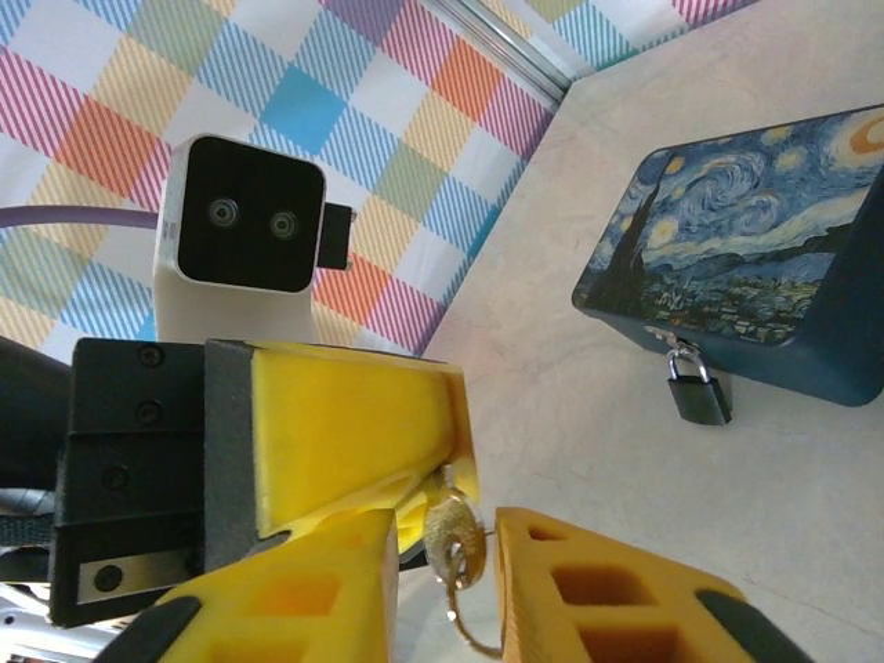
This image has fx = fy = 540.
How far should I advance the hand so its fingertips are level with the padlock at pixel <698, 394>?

Roughly 20.6 centimeters.

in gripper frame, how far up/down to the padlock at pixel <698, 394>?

10.3 centimeters down.

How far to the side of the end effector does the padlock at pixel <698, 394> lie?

15.4 centimeters right.

